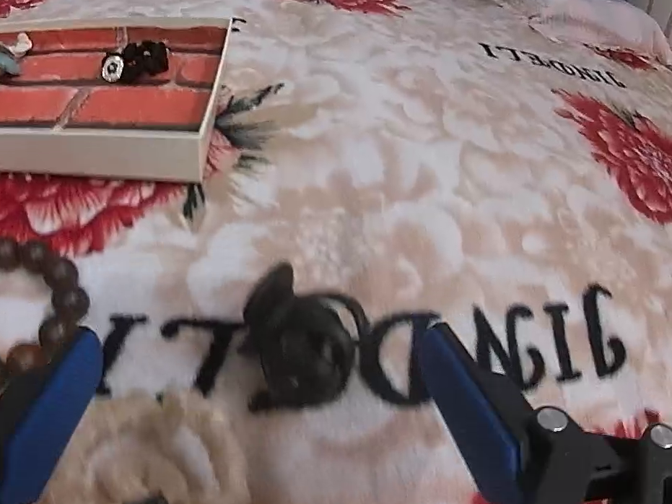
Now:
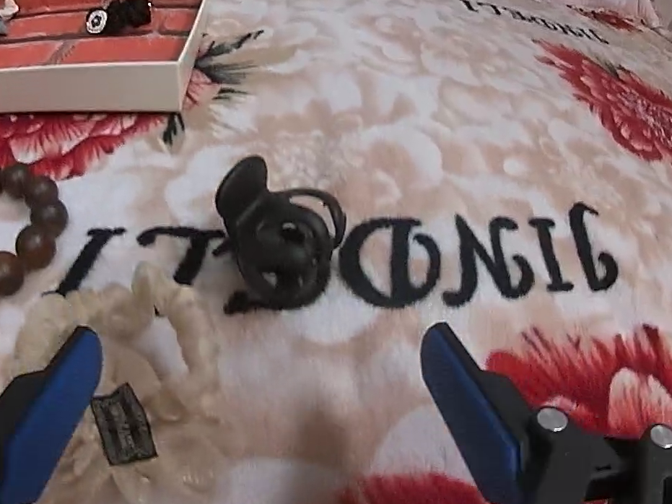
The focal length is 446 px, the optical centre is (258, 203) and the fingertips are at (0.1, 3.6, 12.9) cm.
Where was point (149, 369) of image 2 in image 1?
[180, 478]
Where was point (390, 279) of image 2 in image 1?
[408, 378]
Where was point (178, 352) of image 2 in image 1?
[209, 469]
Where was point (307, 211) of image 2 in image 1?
[331, 318]
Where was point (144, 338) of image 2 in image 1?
[175, 445]
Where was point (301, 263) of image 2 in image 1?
[324, 373]
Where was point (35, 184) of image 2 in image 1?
[54, 265]
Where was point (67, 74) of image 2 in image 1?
[82, 140]
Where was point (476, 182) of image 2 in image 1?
[495, 266]
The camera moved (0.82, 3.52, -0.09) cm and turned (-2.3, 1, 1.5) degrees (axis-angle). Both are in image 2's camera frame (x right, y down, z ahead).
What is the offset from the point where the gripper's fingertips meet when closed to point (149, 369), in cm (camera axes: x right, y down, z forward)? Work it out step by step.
Same point in image 1: (180, 478)
Lens distortion: too large to triangulate
Depth: about 13.5 cm
Right of the camera: about -3.6 cm
Down from the camera: about 5.4 cm
From the fingertips = (right, down, depth) - fingertips = (-3.6, 5.4, 13.5) - (0.1, 3.6, 12.9) = (-3.7, 1.8, 0.6) cm
Is that point where the fingertips would close? no
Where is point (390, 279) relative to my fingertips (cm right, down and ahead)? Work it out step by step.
Same point in image 1: (408, 378)
Lens distortion: too large to triangulate
Depth: about 18.0 cm
Right of the camera: about 5.5 cm
Down from the camera: about 3.2 cm
From the fingertips = (right, down, depth) - fingertips = (5.5, 3.2, 18.0) - (0.1, 3.6, 12.9) = (5.4, -0.4, 5.1) cm
Is that point where the fingertips would close? no
